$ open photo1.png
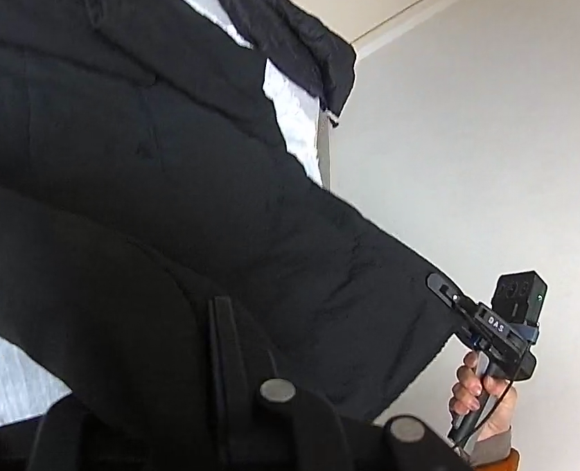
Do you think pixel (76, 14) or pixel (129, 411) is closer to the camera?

pixel (129, 411)

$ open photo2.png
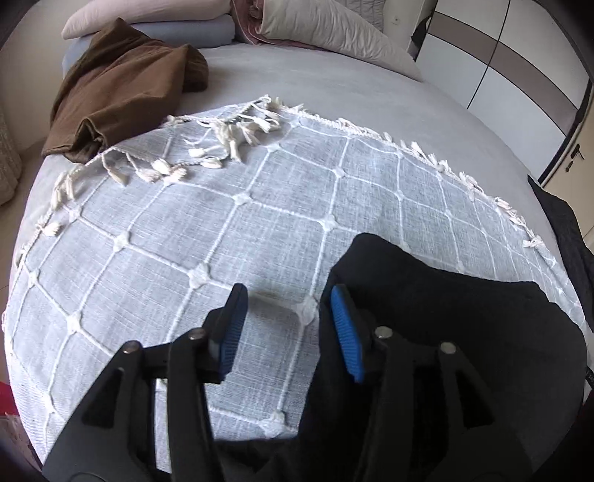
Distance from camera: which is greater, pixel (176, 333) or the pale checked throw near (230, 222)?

the pale checked throw near (230, 222)

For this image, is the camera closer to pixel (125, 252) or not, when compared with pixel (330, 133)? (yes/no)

yes

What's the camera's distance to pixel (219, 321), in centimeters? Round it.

around 8 cm

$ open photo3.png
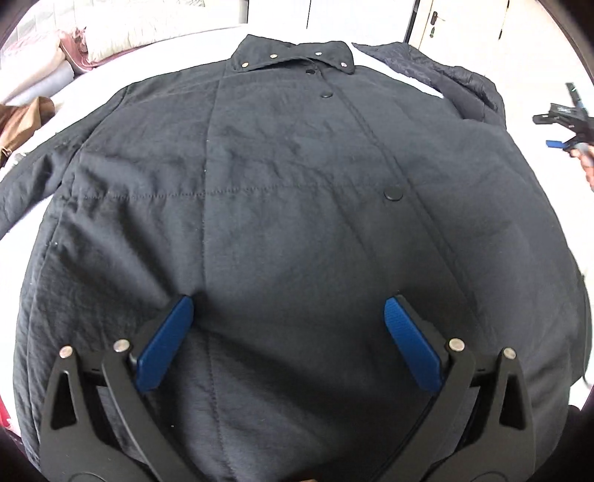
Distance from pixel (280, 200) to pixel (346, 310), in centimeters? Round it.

around 8 cm

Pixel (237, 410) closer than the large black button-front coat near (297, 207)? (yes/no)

yes

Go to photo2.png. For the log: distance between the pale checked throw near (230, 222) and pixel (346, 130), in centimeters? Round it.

around 20 cm

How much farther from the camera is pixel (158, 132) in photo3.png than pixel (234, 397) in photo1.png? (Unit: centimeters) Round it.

9 cm

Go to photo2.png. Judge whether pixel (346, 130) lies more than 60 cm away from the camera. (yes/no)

no

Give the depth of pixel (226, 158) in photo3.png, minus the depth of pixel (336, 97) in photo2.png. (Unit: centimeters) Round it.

-19 cm

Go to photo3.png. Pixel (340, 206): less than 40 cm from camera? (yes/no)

yes

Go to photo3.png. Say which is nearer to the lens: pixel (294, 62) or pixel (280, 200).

pixel (280, 200)

